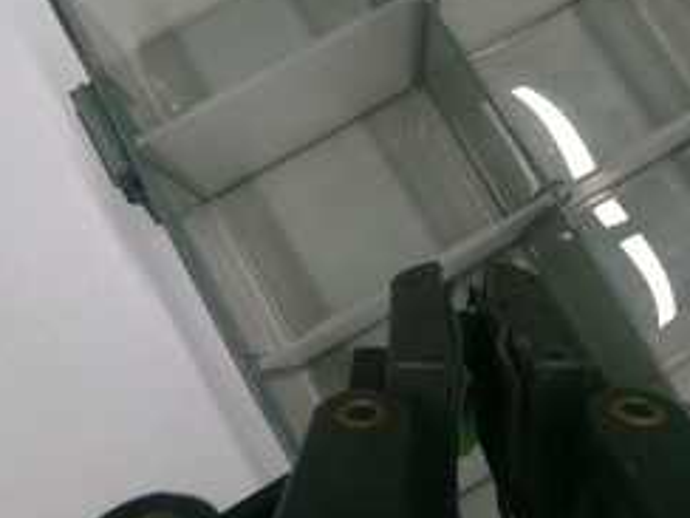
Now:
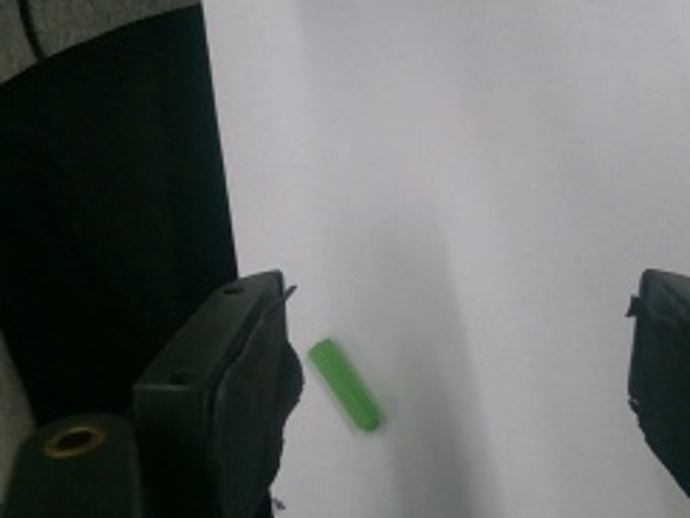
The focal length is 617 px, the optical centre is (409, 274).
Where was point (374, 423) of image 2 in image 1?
out of view
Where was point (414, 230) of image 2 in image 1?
out of view
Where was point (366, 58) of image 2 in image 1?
out of view
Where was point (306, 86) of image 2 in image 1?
out of view
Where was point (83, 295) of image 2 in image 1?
out of view
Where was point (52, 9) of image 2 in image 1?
out of view
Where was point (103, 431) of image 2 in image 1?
on the gripper
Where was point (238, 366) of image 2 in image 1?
on the gripper
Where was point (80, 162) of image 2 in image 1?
out of view
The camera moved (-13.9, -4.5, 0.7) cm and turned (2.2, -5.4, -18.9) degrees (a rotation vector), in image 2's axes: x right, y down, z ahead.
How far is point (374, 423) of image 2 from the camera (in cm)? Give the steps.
Same point in image 1: out of view, so can't triangulate
Depth by eye ≈ 15.4 cm
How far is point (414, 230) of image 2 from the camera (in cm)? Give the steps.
Same point in image 1: out of view, so can't triangulate
Depth by eye ≈ 16.5 cm
